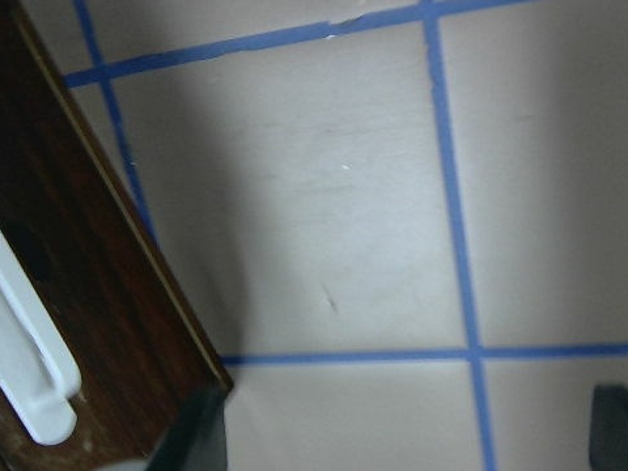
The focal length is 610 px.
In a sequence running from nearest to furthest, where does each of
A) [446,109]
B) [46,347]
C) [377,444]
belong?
1. [46,347]
2. [446,109]
3. [377,444]

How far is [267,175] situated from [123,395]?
17.4 centimetres

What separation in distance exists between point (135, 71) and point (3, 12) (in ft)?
0.299

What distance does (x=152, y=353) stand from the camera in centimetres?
43.9

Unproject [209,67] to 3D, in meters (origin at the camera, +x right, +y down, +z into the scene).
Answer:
(-0.069, -0.113, 0.421)

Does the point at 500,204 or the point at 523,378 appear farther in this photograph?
the point at 523,378

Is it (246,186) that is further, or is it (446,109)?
(246,186)

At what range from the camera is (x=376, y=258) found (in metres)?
0.432

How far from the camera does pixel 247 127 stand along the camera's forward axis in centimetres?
42.7

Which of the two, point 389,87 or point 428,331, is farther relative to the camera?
point 428,331

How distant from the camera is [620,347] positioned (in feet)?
1.304

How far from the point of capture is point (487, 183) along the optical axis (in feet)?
1.275

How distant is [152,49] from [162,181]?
0.306 ft

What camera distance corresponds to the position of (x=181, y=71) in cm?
42.8

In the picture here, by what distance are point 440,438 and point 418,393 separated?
4.4 cm

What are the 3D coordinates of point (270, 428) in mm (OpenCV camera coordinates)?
(-37, 163, 517)

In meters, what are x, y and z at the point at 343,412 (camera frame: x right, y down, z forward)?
(0.024, 0.142, 0.488)

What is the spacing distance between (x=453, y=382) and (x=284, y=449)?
16.4 cm

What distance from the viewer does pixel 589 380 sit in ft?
1.354

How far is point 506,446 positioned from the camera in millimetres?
452

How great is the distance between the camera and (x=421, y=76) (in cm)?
37.9

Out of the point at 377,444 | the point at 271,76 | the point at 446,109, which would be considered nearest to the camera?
the point at 446,109

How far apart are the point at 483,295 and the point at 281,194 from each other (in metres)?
0.158
